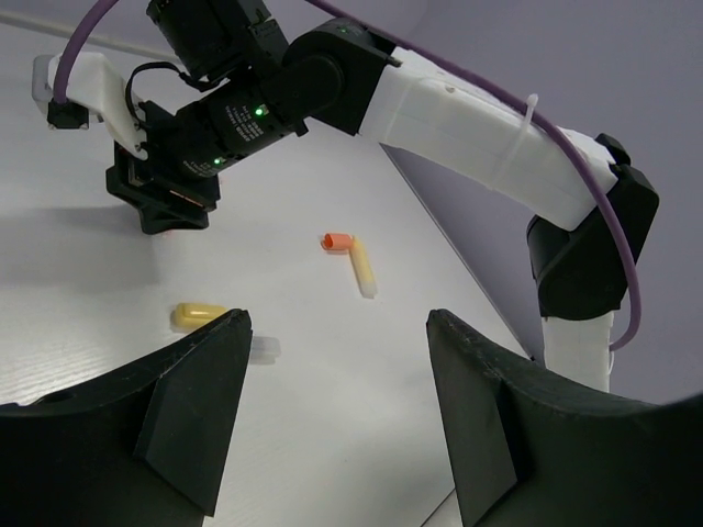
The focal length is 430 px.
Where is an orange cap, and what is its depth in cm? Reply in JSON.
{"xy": [335, 242], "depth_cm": 59.6}
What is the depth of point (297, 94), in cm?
29.9
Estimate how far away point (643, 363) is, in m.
0.717
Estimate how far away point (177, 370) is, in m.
0.091
